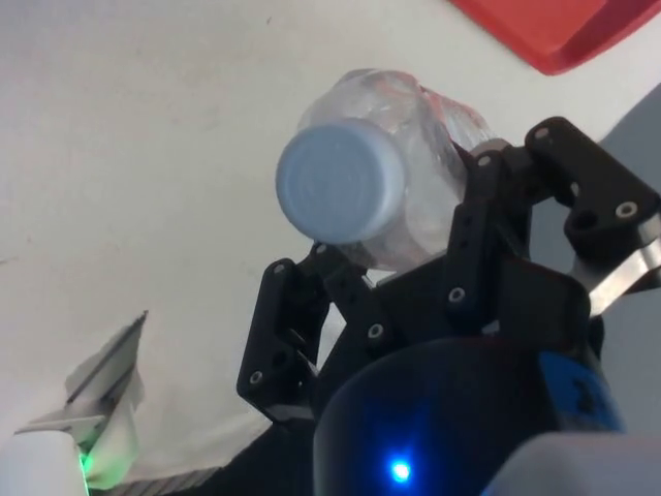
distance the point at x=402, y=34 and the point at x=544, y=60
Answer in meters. 0.165 meters
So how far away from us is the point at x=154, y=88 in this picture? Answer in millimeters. 385 millimeters
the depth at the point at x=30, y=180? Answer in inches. 15.6 inches
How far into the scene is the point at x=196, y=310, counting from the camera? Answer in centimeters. 62.7 centimeters
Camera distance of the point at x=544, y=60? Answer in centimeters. 54.7 centimeters
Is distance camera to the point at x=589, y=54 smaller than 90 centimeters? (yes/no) yes
